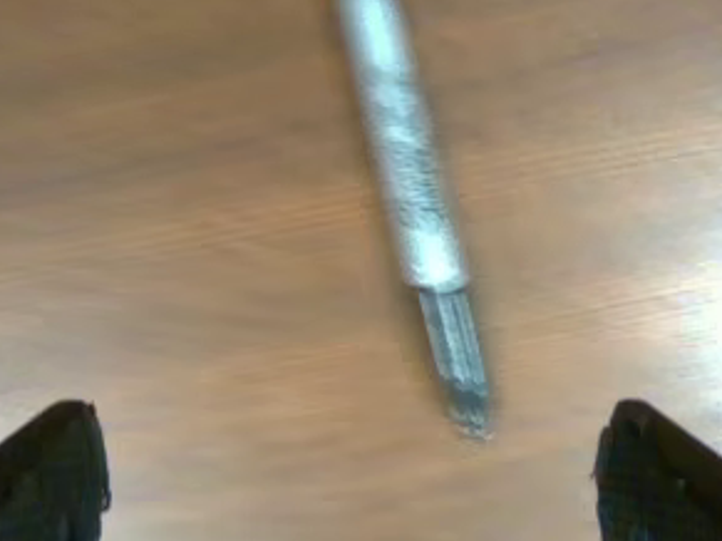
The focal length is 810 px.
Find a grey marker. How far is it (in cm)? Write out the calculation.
Position in the image: (368, 3)
Edge pixels: (388, 209), (446, 195)
Size in pixels = √((446 − 388)² + (209 − 195)²) = 60 px
Actual size ≈ 1.7 cm
Depth = focal length × actual size ÷ size in pixels = 810 × 1.7 ÷ 60 = 22.9 cm
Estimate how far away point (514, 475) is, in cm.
24.6
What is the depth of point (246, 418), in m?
0.234
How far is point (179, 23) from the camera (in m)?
0.209
